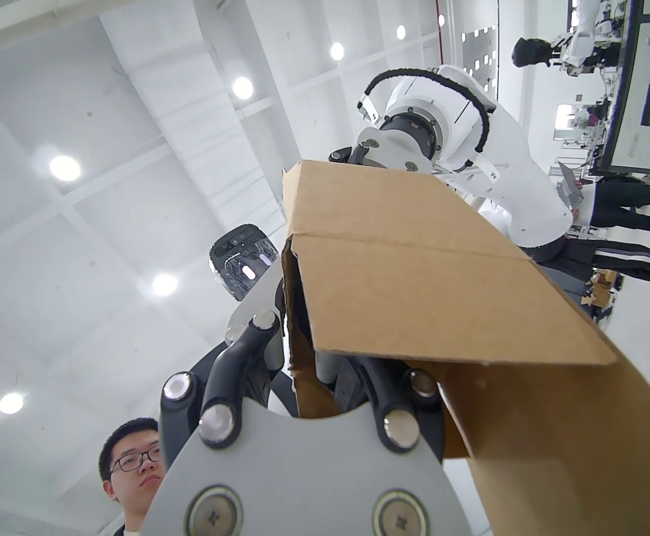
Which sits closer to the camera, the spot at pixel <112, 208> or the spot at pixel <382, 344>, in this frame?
The spot at pixel <382, 344>
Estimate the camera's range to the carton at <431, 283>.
~0.3 ft
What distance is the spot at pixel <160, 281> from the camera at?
~10.2 ft
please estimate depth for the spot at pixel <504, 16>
~13.9 ft
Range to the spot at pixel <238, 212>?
~11.4 ft
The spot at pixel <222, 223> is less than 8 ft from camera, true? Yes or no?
No
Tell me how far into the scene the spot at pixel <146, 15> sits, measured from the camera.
~8.0 ft
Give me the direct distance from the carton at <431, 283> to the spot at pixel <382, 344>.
~0.1 ft
